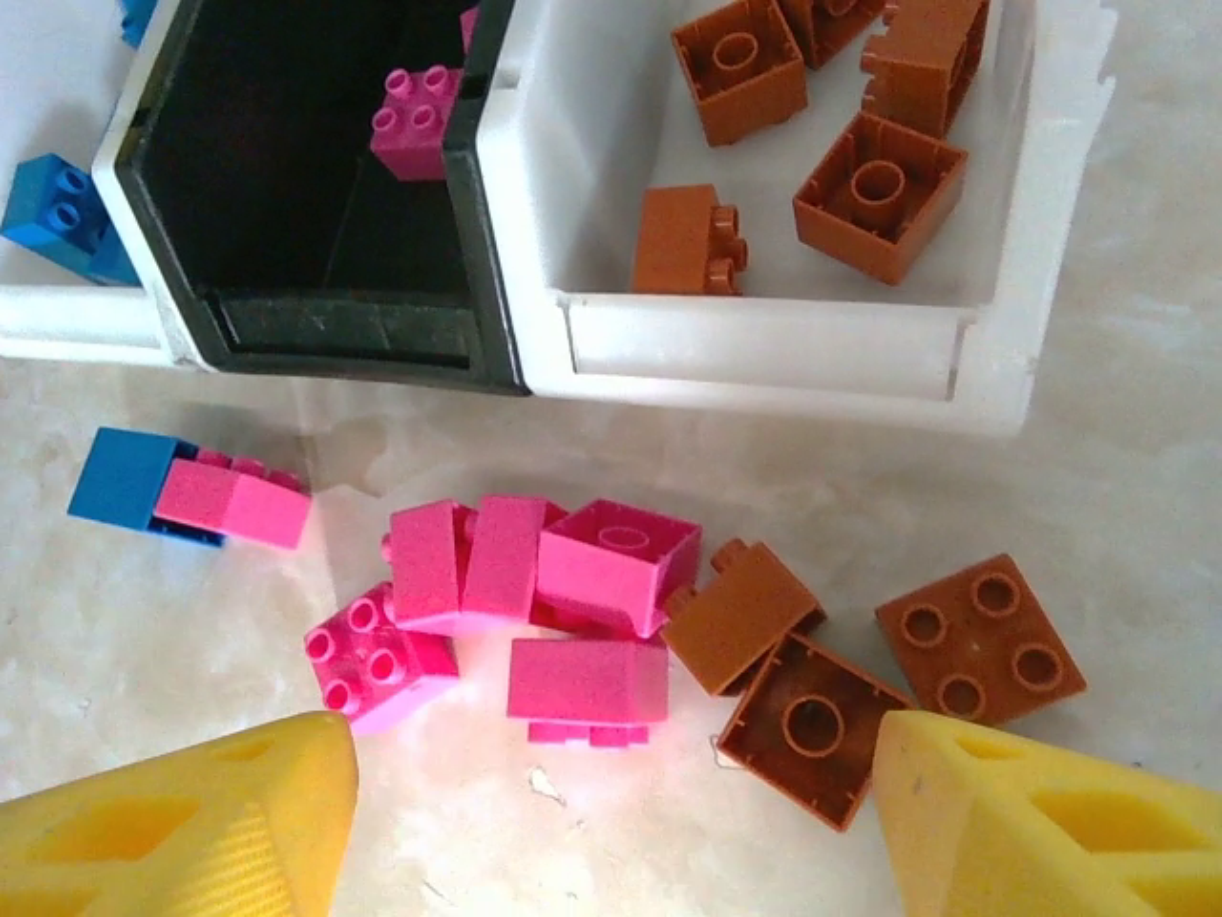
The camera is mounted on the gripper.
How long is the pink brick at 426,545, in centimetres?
Probably 3.3 centimetres.
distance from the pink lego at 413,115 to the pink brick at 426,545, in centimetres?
I get 15.2 centimetres.
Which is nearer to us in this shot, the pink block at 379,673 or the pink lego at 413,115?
The nearer one is the pink block.
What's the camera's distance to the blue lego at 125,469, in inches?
The blue lego at 125,469 sits about 9.7 inches away.
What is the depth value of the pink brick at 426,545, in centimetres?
I'd say 19.9 centimetres.
